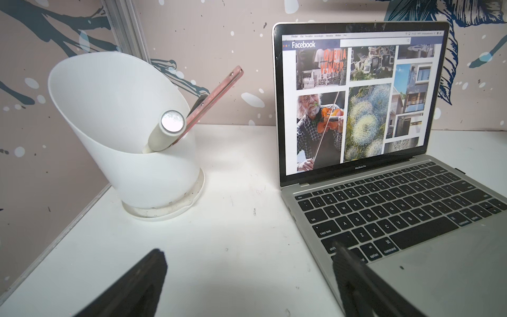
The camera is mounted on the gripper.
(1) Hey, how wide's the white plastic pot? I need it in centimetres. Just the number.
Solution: 11.8
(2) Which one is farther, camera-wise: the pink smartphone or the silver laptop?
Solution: silver laptop
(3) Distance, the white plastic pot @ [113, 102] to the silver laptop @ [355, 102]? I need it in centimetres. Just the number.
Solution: 33.9
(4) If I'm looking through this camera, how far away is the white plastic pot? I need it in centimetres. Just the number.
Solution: 22.9
